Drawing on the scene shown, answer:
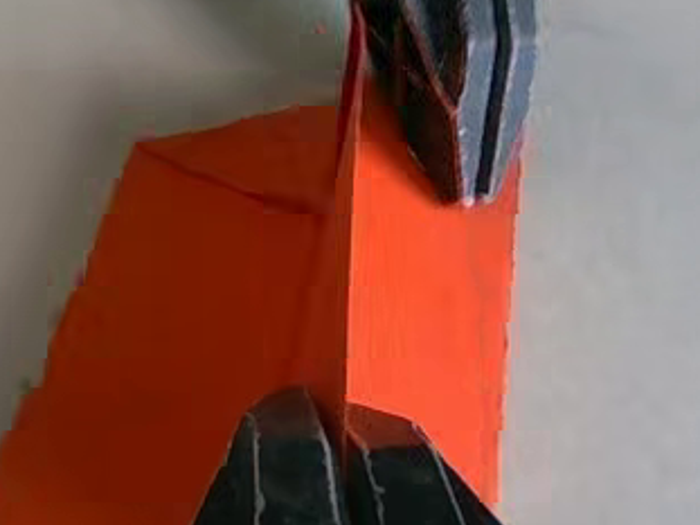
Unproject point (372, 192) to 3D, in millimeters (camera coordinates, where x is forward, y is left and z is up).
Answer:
(146, -3, 11)

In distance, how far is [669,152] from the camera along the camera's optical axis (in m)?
0.220

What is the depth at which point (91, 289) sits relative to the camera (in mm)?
131

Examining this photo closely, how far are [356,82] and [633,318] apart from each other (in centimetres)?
7.6

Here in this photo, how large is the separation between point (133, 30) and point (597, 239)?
104 mm

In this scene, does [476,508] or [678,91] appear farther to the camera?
[678,91]

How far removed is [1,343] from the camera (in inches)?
4.79

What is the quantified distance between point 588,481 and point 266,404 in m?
0.089

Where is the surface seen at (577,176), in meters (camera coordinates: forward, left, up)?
(0.201, -0.050, 0.019)

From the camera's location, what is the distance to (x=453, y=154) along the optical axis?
0.149 metres

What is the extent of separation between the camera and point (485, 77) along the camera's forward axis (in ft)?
0.478

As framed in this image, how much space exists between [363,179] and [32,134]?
0.178ft

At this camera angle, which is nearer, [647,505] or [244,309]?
[244,309]

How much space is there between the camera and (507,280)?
0.538 feet

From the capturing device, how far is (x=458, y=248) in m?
0.155

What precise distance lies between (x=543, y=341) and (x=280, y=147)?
0.063 meters

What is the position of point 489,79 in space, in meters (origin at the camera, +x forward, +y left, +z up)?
(0.147, -0.022, 0.029)

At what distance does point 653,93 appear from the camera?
22.9 centimetres

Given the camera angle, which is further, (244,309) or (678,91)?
(678,91)

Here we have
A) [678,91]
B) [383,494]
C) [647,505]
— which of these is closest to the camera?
[383,494]

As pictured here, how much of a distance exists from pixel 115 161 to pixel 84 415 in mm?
47

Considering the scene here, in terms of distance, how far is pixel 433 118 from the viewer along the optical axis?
0.488ft

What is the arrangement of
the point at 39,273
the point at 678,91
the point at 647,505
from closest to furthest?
the point at 39,273 → the point at 647,505 → the point at 678,91
